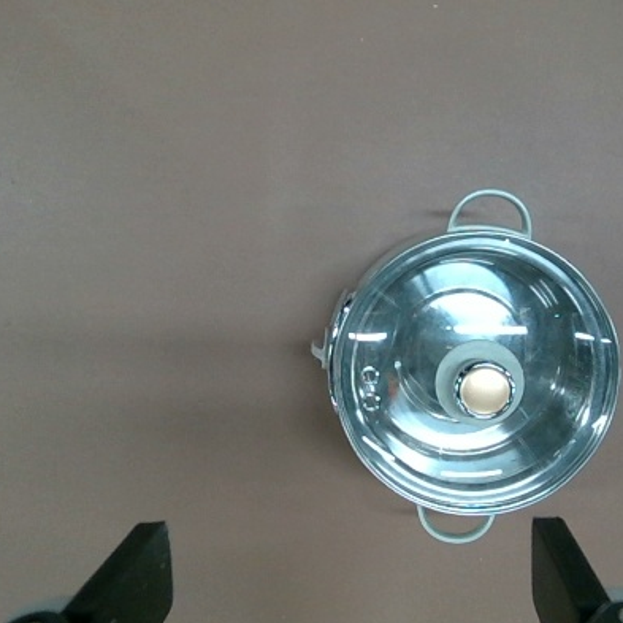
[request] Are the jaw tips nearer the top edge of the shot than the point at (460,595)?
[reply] yes
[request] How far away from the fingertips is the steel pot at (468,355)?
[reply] 32.5 centimetres
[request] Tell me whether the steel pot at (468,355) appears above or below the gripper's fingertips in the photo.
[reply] above
